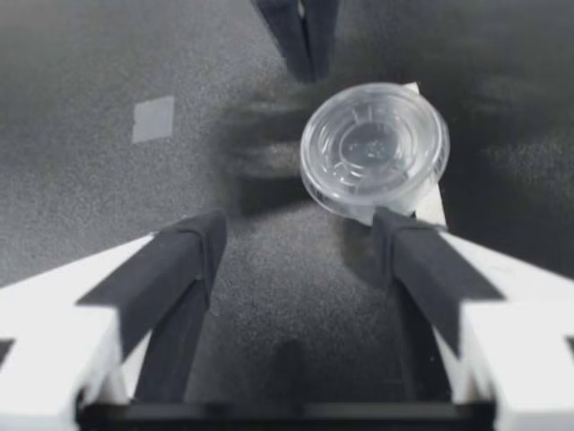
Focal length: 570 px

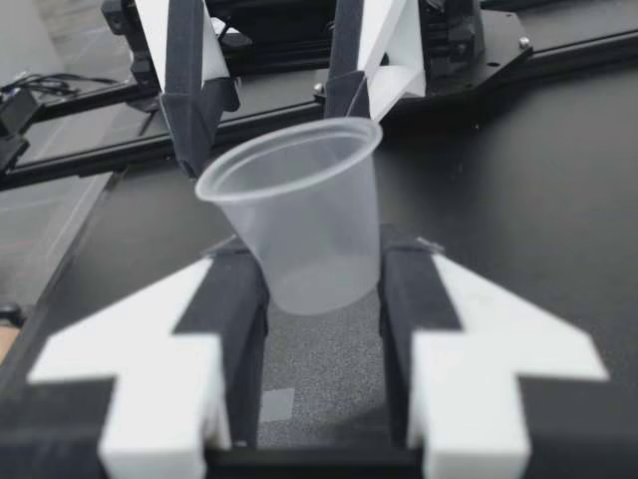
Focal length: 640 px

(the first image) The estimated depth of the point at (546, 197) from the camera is 19cm.
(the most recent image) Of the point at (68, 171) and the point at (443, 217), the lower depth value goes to the point at (443, 217).
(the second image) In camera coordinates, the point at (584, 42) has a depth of 55cm.
